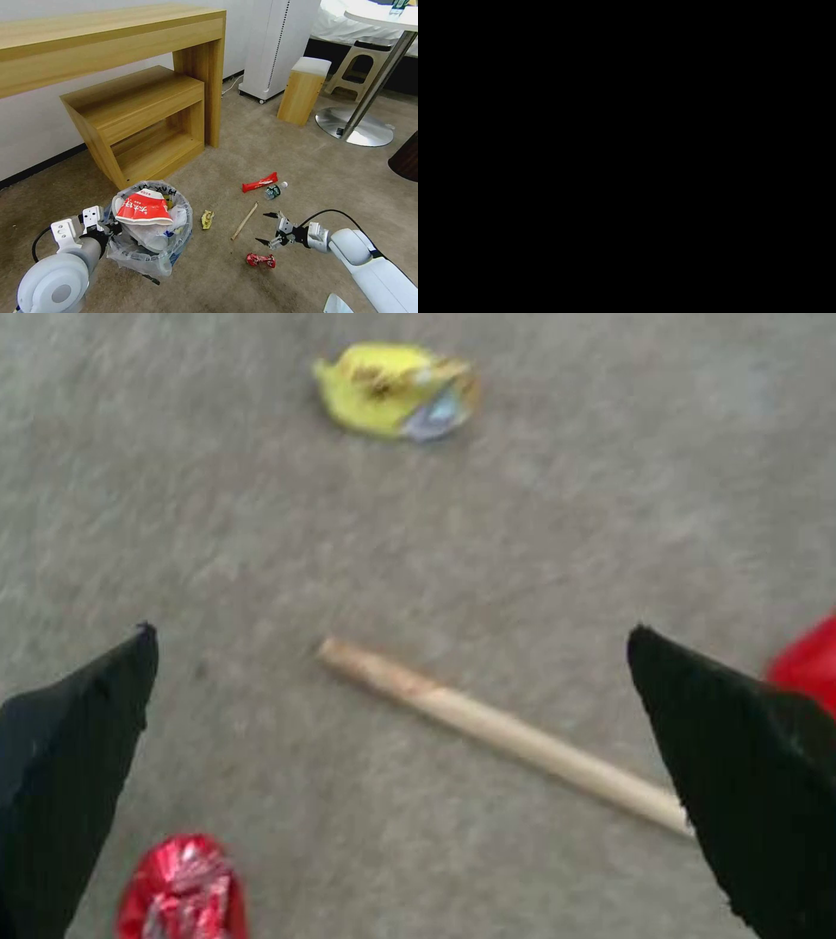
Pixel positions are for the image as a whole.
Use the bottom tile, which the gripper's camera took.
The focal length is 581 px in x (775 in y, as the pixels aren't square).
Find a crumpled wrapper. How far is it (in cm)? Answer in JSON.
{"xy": [180, 930], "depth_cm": 24.0}
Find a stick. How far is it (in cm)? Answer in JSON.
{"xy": [503, 733], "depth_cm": 33.2}
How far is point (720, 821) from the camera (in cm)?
9.5
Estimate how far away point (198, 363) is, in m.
0.401
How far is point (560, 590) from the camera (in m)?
0.387
